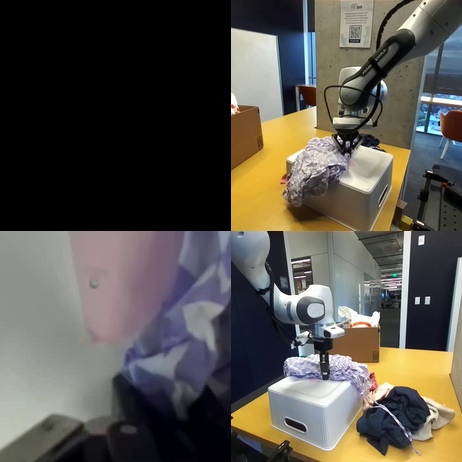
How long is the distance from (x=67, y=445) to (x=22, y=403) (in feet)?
0.195

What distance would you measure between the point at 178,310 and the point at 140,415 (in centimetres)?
3.2

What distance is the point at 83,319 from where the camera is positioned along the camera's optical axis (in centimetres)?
16.2

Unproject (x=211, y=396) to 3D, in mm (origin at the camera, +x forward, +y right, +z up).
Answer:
(150, 29, -15)

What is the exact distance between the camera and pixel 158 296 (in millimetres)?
161

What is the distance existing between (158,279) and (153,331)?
0.019 meters

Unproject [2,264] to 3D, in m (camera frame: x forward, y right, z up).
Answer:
(0.154, -0.036, 0.026)

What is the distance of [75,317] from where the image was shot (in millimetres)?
162

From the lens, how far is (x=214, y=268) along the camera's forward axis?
0.456ft

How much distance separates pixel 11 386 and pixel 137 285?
56mm

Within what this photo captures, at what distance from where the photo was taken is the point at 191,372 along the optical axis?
0.454 ft

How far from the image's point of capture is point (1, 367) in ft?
0.545

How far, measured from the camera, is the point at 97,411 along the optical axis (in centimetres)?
17.4

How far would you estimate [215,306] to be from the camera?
0.451 feet

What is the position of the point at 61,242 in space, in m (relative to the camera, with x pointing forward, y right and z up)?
(0.153, -0.017, 0.033)

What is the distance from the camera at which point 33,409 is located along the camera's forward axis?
0.172m

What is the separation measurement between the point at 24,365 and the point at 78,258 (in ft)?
0.136

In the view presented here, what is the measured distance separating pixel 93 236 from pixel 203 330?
0.151 feet
